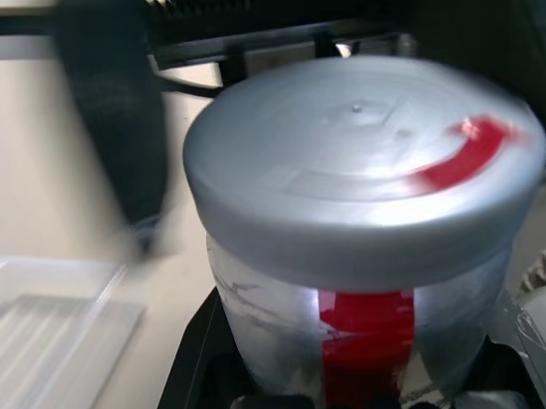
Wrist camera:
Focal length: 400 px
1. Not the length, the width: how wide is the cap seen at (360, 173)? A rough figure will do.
5 centimetres
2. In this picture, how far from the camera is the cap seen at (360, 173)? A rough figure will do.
6 centimetres
